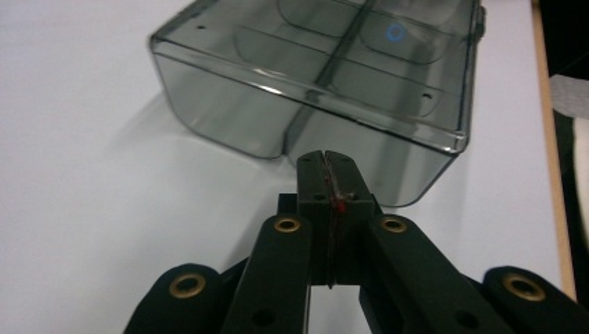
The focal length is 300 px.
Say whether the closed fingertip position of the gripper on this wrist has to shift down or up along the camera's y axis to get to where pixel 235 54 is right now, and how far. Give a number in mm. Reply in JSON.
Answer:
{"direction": "up", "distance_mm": 73}

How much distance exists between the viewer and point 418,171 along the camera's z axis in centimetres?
11.2

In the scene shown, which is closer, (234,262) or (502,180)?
(234,262)

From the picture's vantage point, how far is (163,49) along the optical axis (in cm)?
11.9

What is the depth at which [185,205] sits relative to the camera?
0.130 meters

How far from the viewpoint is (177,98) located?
5.29 inches

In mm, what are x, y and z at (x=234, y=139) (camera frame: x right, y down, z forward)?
(-29, -13, 144)

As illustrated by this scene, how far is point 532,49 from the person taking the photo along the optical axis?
0.234 metres

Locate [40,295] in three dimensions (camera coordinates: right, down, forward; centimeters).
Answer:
(-9.0, 4.5, 10.6)

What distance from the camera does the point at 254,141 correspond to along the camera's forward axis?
138 mm

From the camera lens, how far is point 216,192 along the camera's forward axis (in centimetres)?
13.5

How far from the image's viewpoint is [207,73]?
0.376 ft

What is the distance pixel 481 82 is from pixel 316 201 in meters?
0.186

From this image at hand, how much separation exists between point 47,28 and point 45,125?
93mm

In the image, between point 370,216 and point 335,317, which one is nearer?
point 370,216

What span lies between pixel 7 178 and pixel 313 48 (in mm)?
171

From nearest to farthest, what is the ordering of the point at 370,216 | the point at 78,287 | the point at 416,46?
the point at 370,216 < the point at 78,287 < the point at 416,46

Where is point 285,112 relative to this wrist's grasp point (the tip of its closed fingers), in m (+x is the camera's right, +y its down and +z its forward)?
(-0.013, -0.028, 0.001)

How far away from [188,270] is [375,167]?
8.3 cm

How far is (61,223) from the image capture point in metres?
0.121

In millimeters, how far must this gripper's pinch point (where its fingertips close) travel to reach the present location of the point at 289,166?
36

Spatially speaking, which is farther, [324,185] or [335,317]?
[335,317]

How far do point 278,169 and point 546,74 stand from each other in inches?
8.37

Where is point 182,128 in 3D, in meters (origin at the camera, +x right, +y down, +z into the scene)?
(-0.058, -0.020, 0.155)

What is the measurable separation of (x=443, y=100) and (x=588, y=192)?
0.447 feet

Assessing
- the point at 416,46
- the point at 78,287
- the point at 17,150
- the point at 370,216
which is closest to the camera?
the point at 370,216

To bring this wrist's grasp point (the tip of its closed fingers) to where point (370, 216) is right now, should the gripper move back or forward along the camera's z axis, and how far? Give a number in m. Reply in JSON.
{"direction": "back", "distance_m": 0.037}
